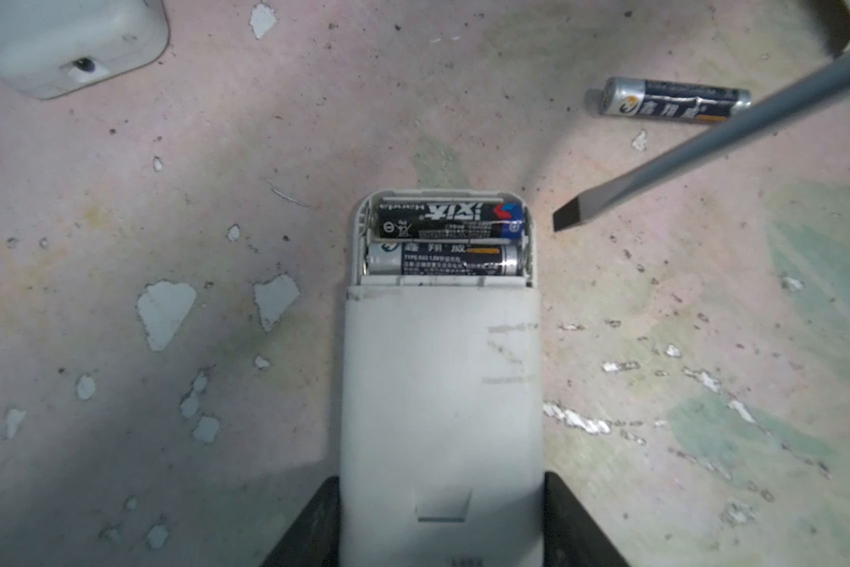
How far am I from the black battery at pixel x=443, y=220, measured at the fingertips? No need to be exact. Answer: Straight-line range from the fingertips to the black battery at pixel x=443, y=220: 3 inches.
